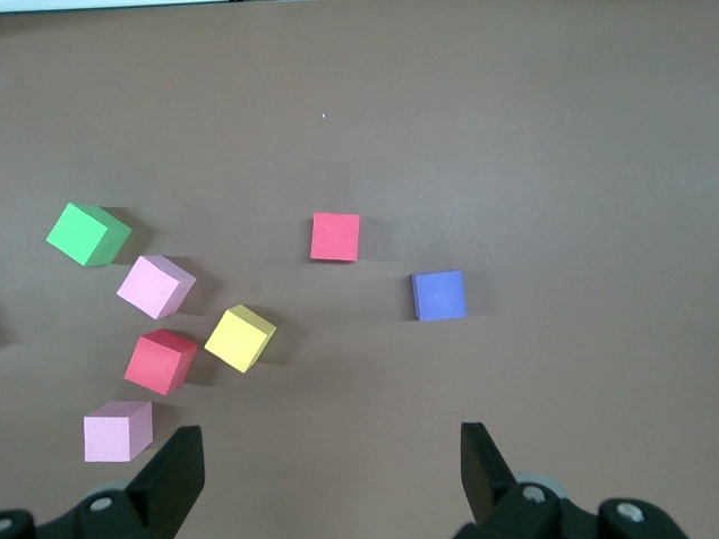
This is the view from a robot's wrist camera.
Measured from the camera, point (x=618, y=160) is 0.61 m away.
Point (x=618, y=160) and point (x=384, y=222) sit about 0.34 m from each other.
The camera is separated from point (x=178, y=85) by 0.62 m.
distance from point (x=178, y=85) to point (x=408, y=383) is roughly 0.53 m
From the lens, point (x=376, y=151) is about 0.61 m away.
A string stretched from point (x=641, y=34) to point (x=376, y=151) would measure 0.40 m.
